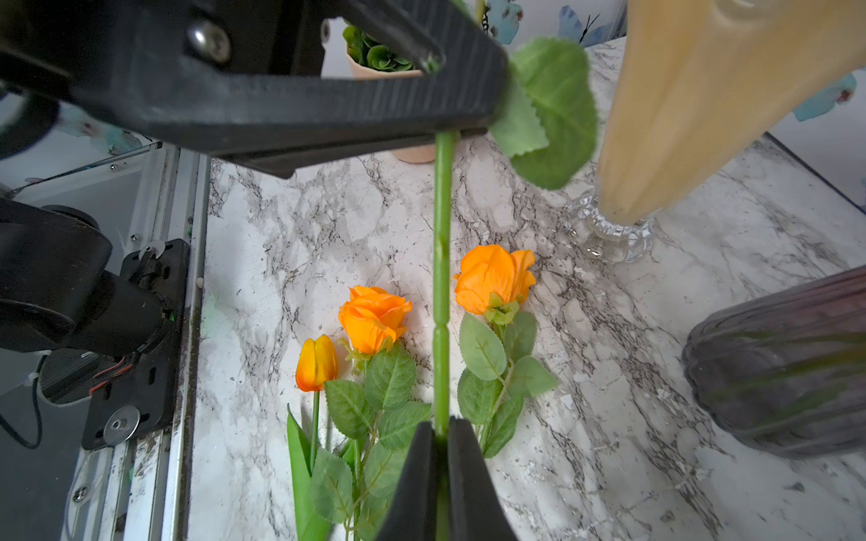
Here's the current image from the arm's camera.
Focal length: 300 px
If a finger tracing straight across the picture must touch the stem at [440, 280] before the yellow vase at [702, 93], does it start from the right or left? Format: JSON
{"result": "left"}
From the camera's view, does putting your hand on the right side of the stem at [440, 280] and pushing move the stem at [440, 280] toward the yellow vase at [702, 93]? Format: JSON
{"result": "no"}
